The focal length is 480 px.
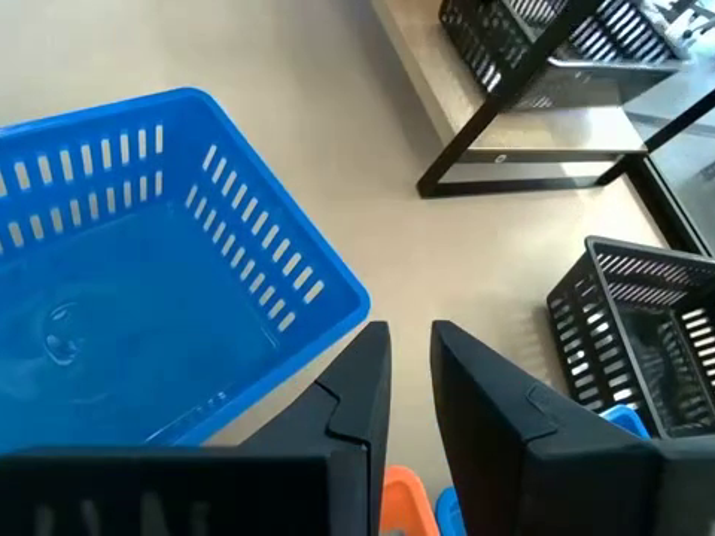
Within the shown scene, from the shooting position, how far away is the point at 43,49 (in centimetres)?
24.3

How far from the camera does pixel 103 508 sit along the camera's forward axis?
0.035m

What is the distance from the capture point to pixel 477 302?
0.271 metres

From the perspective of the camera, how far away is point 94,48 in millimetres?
256

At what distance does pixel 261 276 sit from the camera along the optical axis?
0.209 m

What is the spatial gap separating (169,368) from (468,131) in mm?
184

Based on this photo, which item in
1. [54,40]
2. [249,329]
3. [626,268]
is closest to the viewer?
[249,329]

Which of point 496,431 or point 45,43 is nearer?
point 496,431

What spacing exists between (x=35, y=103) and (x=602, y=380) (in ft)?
1.008

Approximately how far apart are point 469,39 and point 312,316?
0.662 ft

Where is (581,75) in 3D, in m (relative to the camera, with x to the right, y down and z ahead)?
(0.123, -0.105, 0.259)

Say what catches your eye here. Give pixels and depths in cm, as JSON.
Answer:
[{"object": "blue basket", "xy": [96, 283], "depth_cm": 19.7}]

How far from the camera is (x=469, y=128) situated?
9.98 inches

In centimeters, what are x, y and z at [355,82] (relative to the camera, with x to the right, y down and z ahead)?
(-0.1, -12.4, 32.6)

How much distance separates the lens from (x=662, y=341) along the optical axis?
0.329 m

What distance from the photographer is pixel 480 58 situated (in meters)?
0.283

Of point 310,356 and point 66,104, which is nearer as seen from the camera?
point 310,356

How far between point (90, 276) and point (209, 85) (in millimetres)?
132
